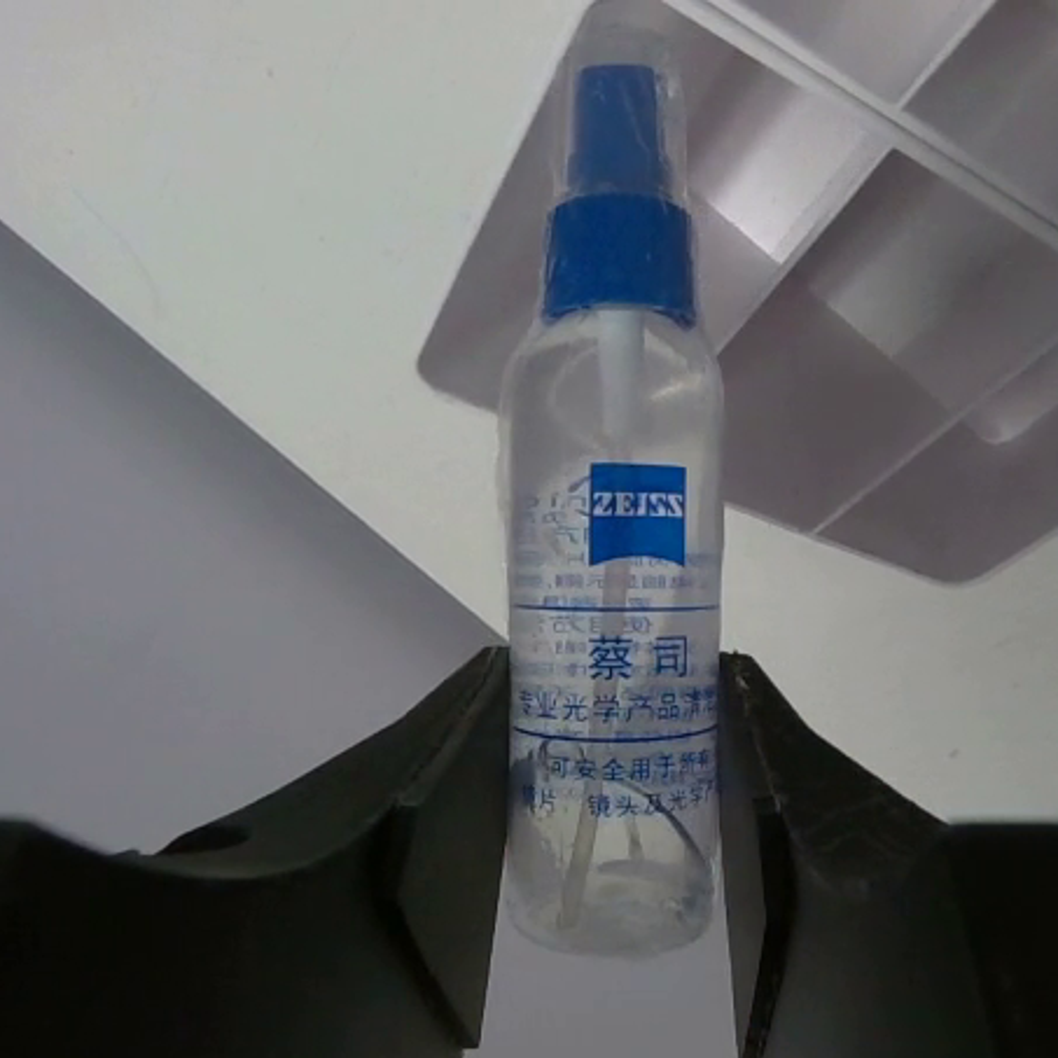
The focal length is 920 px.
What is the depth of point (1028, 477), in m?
0.26
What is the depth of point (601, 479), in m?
0.13
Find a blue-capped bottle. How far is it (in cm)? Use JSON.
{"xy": [613, 402], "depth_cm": 12.7}
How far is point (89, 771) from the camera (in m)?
0.39
